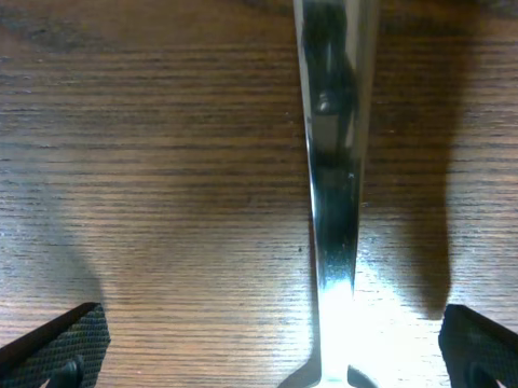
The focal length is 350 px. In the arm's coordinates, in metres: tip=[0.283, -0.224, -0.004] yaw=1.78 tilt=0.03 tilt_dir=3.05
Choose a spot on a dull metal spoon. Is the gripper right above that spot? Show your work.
Dull metal spoon: at (336, 23)
Going straight down, the gripper lands at: (269, 307)
Offset right in the image ≈ 0.013 m
Offset up in the image ≈ 0.073 m
Image right, in the arm's axes = (cos(yaw), sin(yaw)) = (cos(1.78), sin(1.78)) = (-0.208, 0.978)
Image up, in the arm's axes = (-sin(yaw), cos(yaw)) = (-0.978, -0.208)
Move = offset right * image right + offset up * image up = 0.013 * (-0.208, 0.978) + 0.073 * (-0.978, -0.208) = (-0.074, -0.002) m
Target = tip + move = (0.283, -0.224) + (-0.074, -0.002) = (0.209, -0.226) m
Distance to move = sqrt((-0.074)^2 + (-0.002)^2) = 0.074 m
Lined up (within 0.02 m)? 0.074 >= 0.02, so no
